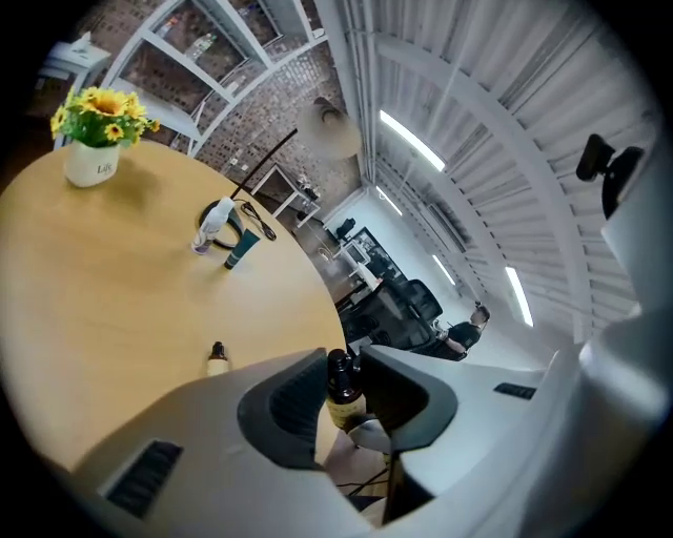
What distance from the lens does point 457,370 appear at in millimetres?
63

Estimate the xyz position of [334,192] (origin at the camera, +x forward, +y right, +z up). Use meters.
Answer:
(5.128, -0.182, 2.426)

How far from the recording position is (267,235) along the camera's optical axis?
602 millimetres

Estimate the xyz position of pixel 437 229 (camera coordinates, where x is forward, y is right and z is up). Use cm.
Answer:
(365.1, 250.3, 88.2)

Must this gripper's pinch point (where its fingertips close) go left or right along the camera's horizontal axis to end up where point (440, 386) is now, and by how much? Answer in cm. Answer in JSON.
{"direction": "right", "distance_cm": 4.0}

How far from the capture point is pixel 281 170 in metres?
2.486

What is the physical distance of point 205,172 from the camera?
469 mm

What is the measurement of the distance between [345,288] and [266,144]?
3.230m

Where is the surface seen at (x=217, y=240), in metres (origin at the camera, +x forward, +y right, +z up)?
(0.345, -0.316, 0.061)

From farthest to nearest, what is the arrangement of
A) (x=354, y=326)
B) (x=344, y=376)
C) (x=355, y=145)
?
(x=354, y=326) > (x=355, y=145) > (x=344, y=376)

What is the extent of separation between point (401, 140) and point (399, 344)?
137.34 inches

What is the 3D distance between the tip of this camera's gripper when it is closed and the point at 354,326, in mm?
1116

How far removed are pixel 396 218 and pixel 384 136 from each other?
8.274ft

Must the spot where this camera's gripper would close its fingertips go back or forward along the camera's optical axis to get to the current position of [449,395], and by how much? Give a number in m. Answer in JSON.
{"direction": "back", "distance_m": 0.058}

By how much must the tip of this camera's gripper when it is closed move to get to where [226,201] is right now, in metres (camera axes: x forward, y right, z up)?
(0.148, -0.228, 0.175)

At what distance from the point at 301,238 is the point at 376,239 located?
254.6 centimetres

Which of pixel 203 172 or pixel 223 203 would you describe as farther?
pixel 203 172

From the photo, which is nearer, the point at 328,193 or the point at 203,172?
the point at 203,172

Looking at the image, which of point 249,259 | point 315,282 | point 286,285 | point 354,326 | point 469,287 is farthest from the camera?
point 469,287

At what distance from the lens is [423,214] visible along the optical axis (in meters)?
4.042

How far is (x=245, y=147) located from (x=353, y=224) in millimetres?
3663

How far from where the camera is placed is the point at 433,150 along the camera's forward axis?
155.4cm

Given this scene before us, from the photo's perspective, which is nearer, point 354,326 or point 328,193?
point 354,326

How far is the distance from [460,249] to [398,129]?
300.7cm

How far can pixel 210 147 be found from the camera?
4.643ft

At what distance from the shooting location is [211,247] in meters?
0.332

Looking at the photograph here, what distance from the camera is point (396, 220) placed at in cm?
478.3
